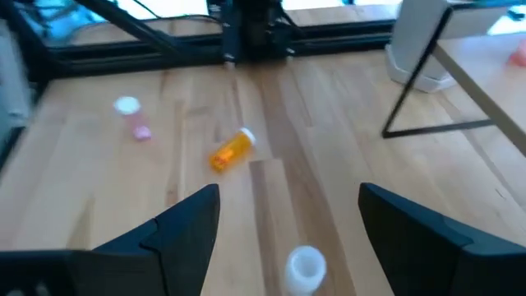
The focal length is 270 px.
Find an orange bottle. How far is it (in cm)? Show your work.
Location: (236, 147)
Opposite edges: (213, 168), (252, 133)
Apparent size = √((252 - 213)² + (168 - 133)²) = 52 px
Physical size ≈ 6.6 cm
Depth = focal length · physical size / apparent size = 270 · 6.6 / 52 = 34.3 cm
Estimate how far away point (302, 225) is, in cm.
29.6
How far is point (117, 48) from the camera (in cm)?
46.7
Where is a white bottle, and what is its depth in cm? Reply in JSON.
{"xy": [306, 268], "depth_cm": 21.3}
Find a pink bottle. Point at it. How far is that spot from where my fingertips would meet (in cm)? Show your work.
Where the fingertips would meet: at (294, 193), depth ≈ 10.9 cm
Pink bottle: at (126, 105), depth ≈ 32.6 cm
Forward = object depth - fingertip depth = 32.6 - 10.9 = 21.7 cm
Right of the fingertips ≈ -18.4 cm
Down from the fingertips ≈ -7.0 cm
Total distance = √(forward² + right² + down²) = √(21.7² + (-18.4)² + (-7.0)²) = 29.3 cm
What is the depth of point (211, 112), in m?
0.402
